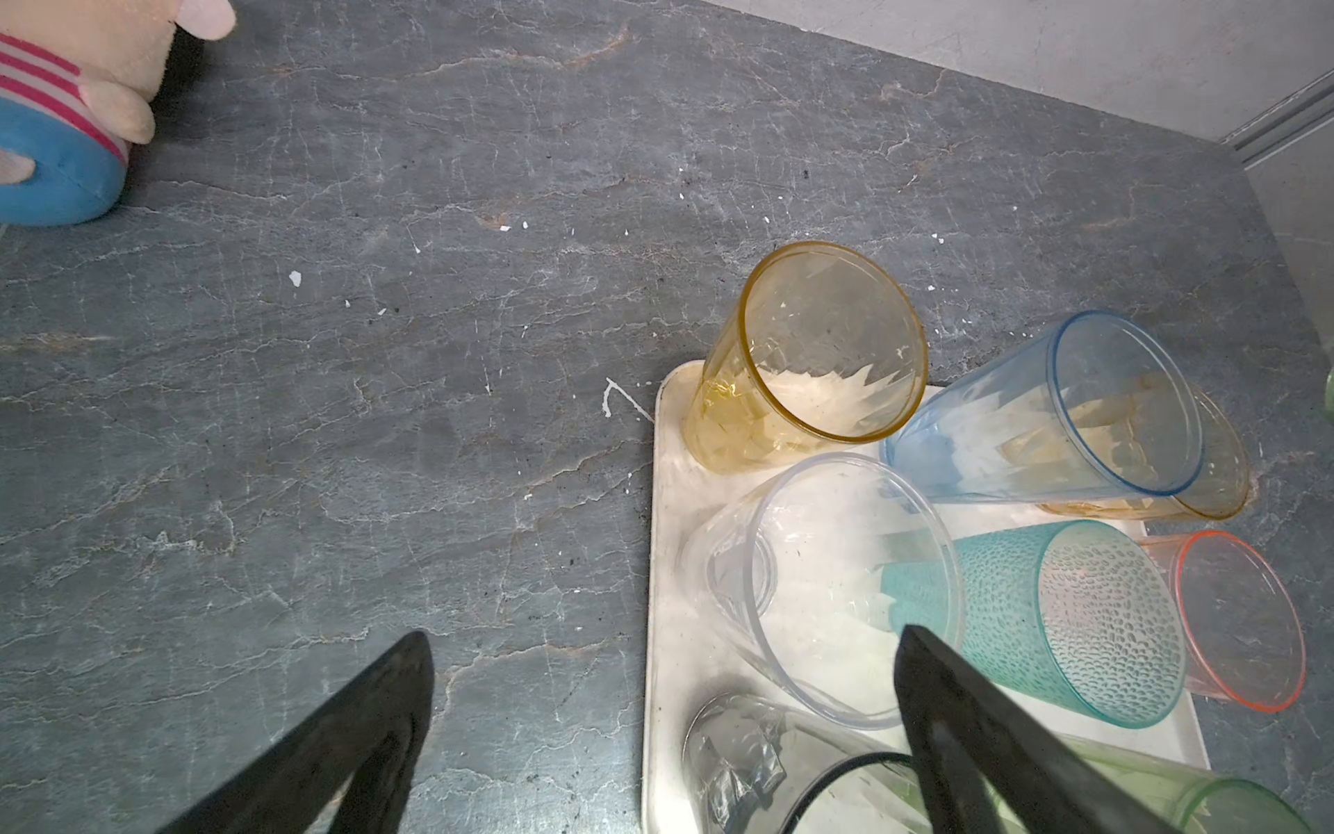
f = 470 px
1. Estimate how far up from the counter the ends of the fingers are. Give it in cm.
Around 19.3 cm.
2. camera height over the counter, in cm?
Around 29.6 cm.
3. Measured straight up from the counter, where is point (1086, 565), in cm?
Around 11.8 cm.
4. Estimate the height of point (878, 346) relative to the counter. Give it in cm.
Around 12.6 cm.
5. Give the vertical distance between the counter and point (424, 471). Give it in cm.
Around 0.0 cm.
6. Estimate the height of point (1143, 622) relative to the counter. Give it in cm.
Around 11.7 cm.
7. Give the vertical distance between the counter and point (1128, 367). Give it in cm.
Around 13.1 cm.
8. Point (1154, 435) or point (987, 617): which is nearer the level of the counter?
Point (987, 617).
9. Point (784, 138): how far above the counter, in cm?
Around 0.0 cm.
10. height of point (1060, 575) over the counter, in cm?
Around 11.8 cm.
